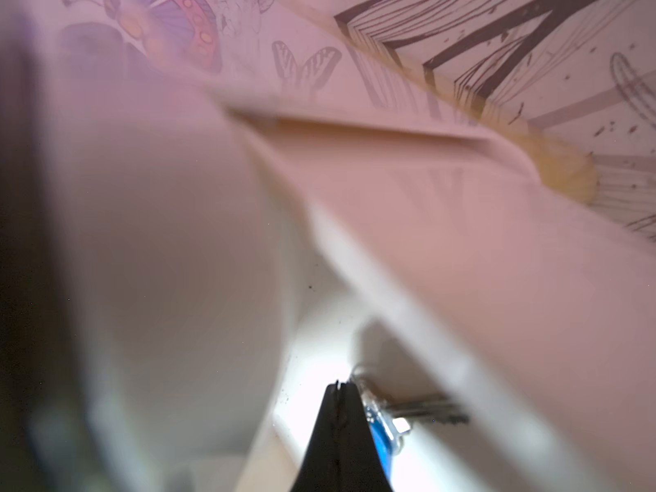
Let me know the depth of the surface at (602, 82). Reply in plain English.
The camera is 9.6 cm from the surface at (602, 82).

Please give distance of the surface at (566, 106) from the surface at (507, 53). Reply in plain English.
Straight line: 3.4 cm.

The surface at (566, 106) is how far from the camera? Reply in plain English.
Looks like 10.4 cm.

